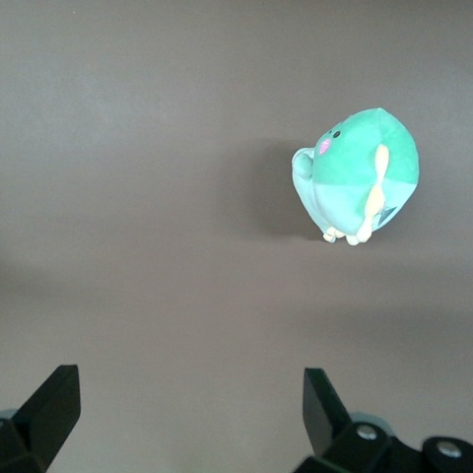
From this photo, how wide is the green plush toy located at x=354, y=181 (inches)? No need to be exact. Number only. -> 4
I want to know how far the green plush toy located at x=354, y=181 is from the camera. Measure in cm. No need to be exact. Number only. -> 36
